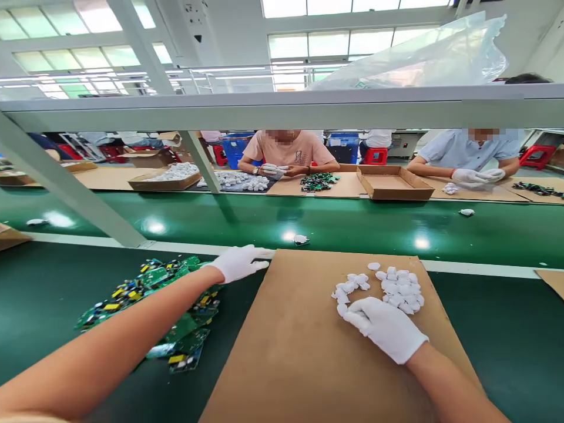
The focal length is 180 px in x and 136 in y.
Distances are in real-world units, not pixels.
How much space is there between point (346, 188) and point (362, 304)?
68.6 cm

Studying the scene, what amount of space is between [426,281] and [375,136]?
303.1 centimetres

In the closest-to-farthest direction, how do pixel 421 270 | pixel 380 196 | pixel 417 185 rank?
pixel 421 270, pixel 380 196, pixel 417 185

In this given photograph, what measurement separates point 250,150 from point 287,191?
1.811 ft

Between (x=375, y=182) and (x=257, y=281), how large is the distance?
912 millimetres

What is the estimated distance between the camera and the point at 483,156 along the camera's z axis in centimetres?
83.8

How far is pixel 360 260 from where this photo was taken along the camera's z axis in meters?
0.419

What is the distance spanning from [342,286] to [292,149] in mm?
1063

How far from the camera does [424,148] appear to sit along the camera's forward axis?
35.59 inches

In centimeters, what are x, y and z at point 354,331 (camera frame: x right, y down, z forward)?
(12.8, 27.8, 29.6)

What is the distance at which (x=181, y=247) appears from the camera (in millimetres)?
563

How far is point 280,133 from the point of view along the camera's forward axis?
3.383ft

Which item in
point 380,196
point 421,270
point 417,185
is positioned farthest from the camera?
point 417,185

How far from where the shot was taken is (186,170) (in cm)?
125.2

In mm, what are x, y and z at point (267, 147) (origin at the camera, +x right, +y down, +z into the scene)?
(-76, -525, 1188)

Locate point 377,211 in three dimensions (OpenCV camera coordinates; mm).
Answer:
(454, -3, 796)

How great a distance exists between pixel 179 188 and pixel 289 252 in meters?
0.888

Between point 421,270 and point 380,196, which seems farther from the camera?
point 380,196

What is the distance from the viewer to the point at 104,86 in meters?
4.462

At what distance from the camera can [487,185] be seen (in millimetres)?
720

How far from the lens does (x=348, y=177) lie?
0.978 metres
